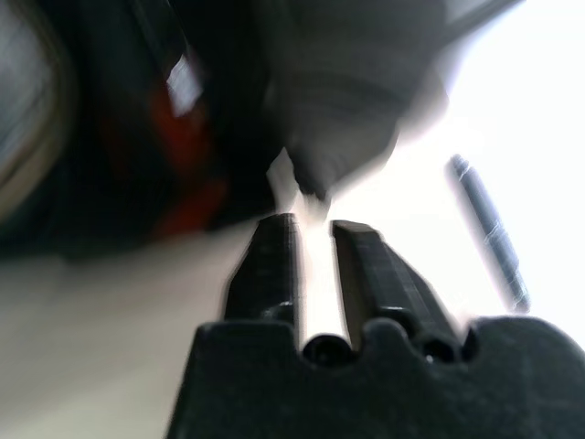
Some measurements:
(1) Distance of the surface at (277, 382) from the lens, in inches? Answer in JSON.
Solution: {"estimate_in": 2.0}
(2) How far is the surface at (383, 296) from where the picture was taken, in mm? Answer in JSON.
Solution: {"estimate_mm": 70}
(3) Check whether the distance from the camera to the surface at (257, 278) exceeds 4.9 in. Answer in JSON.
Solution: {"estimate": false}
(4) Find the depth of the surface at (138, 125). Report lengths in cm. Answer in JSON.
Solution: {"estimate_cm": 12.8}
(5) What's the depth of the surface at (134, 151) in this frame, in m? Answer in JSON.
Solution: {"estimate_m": 0.130}
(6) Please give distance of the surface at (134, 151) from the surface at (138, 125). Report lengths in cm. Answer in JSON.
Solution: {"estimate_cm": 0.9}
